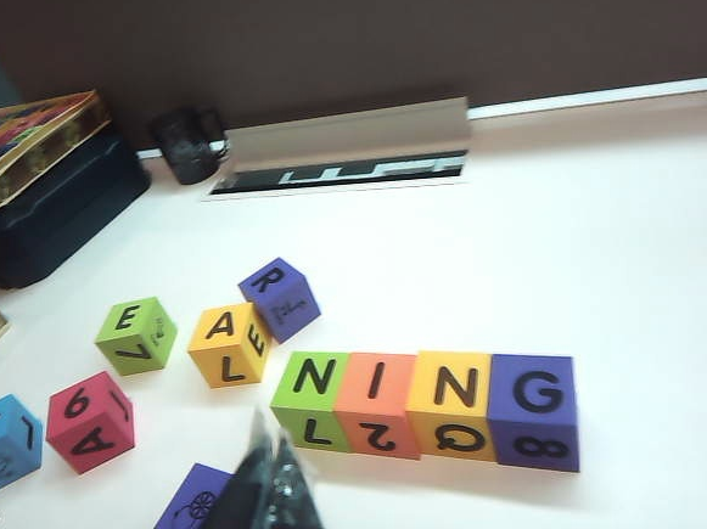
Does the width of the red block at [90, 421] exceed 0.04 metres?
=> yes
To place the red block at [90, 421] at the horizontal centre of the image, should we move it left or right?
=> right
